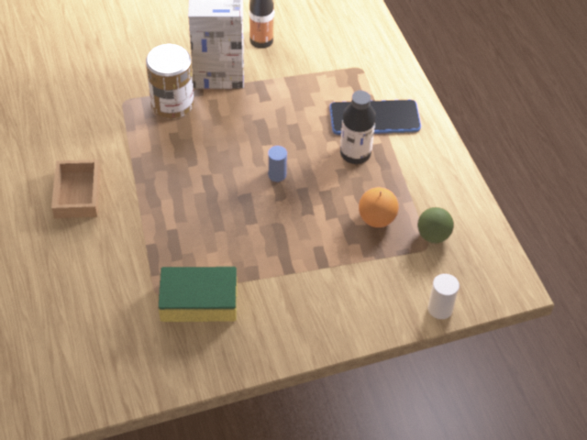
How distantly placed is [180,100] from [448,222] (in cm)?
49.9

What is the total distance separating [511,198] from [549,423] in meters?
0.59

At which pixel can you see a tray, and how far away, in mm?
(76,189), 1723 mm

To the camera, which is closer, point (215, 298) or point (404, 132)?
point (215, 298)

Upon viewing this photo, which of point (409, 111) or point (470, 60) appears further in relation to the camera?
point (470, 60)

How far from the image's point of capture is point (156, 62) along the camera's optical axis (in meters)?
1.75

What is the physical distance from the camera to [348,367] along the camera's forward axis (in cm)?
155.6

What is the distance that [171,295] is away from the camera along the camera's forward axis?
5.108 ft

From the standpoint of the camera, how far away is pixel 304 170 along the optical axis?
5.778 feet

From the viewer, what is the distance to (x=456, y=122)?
266.6 centimetres

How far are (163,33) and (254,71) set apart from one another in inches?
7.60

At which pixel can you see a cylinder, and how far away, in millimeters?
(277, 163), 1710 millimeters

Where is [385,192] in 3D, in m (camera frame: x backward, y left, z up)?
(-1.663, -0.144, 0.042)

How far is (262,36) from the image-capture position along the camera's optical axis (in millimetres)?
1914

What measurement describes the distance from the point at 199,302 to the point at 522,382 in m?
0.93

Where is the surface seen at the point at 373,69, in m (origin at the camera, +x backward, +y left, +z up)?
(-1.912, -0.144, 0.270)

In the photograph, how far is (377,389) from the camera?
220.0 cm

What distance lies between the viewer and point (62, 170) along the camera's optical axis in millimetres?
1737

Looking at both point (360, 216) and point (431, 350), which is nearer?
point (360, 216)
